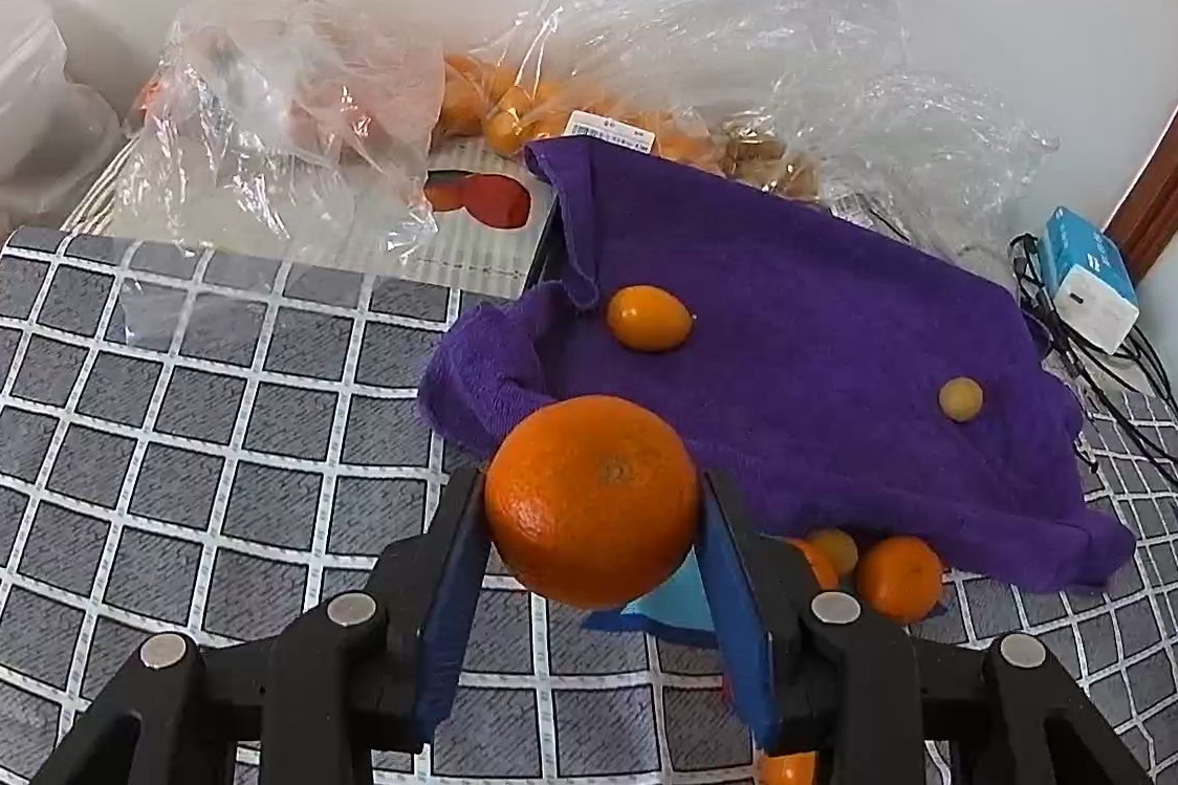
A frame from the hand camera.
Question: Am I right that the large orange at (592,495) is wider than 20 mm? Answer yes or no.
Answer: yes

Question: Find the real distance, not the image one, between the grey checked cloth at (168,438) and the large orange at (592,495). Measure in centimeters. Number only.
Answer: 21.2

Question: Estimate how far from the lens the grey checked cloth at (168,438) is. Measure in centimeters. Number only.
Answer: 22.1

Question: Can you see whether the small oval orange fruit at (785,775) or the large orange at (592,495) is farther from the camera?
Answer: small oval orange fruit

